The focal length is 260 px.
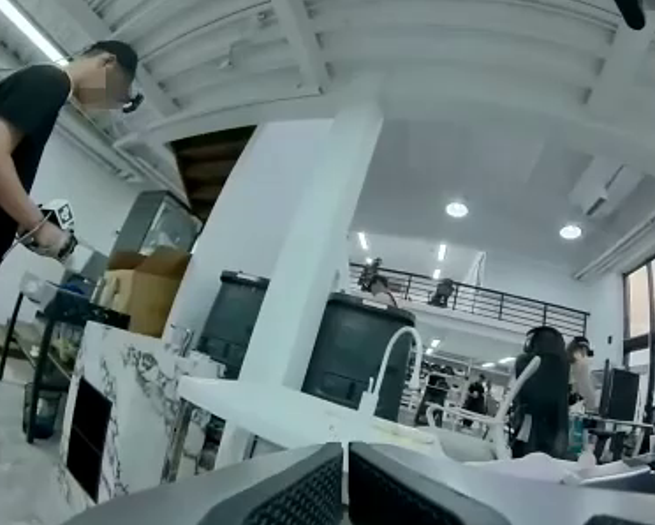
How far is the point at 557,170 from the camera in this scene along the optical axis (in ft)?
13.415

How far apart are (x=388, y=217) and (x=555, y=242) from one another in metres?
4.420

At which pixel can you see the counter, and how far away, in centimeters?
(249, 409), 57.8 centimeters

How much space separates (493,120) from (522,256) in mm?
6159

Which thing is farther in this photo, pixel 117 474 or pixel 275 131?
pixel 275 131

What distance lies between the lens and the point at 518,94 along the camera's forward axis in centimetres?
142.3

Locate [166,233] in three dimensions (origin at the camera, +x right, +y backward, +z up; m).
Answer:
(-1.572, -2.434, 0.326)

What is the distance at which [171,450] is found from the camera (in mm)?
555

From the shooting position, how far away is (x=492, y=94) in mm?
1477

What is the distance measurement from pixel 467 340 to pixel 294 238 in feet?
18.675

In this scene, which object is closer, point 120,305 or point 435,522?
point 435,522

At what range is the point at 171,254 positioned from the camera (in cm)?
171.9

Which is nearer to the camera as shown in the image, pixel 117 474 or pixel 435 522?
pixel 435 522

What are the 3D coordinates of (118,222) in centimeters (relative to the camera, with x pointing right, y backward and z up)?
(-323.1, -362.8, 72.9)

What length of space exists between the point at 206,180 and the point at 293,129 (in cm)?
152.3

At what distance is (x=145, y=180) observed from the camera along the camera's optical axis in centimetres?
356.2

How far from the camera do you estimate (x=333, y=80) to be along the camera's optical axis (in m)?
1.978

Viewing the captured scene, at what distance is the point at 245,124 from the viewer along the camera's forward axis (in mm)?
2354
